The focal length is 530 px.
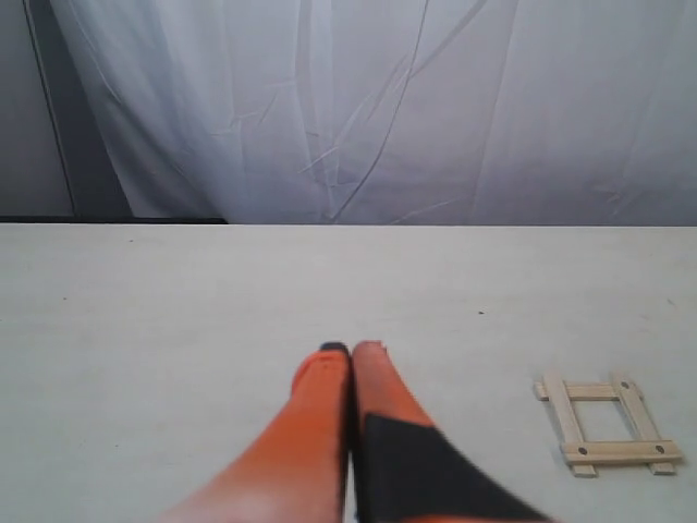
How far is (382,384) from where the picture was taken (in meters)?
0.10

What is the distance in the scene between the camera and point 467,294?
26.92 inches

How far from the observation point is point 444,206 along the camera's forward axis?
0.96 meters

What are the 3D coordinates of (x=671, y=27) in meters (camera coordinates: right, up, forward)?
(0.473, 0.306, 0.788)

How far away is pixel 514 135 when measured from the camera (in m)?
0.88

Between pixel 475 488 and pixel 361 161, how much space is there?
0.84 m

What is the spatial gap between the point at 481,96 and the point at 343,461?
820 mm

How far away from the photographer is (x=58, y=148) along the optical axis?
1.02 meters

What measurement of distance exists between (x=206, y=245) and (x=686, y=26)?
0.76 meters

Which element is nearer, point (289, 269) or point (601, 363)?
point (601, 363)

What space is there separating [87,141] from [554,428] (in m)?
0.90

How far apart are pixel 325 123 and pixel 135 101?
0.32m

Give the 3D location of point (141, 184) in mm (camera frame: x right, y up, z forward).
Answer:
(-400, 103, 1045)

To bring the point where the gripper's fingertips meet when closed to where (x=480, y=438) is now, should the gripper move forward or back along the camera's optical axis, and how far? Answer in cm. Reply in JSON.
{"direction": "forward", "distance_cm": 38.6}

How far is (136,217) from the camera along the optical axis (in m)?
1.10

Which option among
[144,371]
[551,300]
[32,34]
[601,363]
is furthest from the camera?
[32,34]

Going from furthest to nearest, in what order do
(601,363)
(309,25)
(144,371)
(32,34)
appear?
1. (32,34)
2. (309,25)
3. (601,363)
4. (144,371)

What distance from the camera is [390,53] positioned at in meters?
0.79

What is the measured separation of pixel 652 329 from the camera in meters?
0.66

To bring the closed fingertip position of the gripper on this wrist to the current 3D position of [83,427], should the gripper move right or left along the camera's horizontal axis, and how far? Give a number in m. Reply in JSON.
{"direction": "left", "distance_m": 0.237}

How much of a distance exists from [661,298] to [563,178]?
0.955 feet

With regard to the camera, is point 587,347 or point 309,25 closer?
point 587,347

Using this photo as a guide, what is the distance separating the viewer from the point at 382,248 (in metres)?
0.75

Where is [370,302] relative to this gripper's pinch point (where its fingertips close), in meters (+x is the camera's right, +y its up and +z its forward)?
(0.027, -0.048, 0.537)

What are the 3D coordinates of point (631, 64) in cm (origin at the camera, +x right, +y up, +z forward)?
(43.0, 26.1, 82.0)

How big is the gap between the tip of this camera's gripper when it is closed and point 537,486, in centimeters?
42.8

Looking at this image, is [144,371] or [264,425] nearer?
[264,425]
